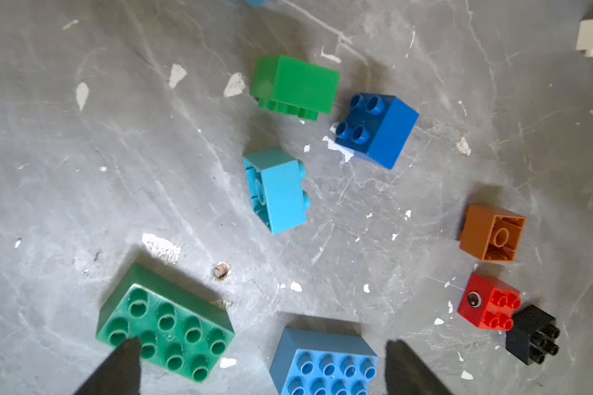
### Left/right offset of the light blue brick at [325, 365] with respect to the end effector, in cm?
Right: 4.1cm

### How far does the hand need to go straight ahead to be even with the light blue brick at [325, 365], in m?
0.073m

